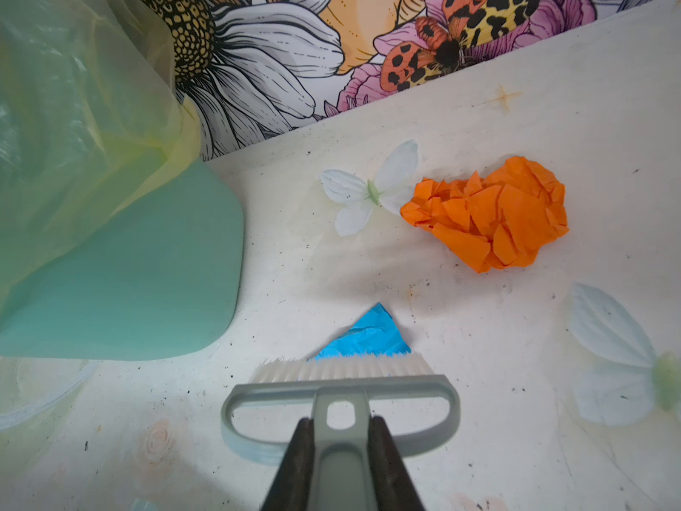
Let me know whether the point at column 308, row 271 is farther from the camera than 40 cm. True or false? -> False
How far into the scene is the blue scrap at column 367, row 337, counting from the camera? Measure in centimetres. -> 22.9 cm.
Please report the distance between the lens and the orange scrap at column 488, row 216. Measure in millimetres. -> 229 mm or so.
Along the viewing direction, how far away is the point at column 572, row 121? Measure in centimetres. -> Looks like 24.6 cm.
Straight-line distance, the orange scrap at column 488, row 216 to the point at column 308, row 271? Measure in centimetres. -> Roughly 16.5 cm in a straight line.
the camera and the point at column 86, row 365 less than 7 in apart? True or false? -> False
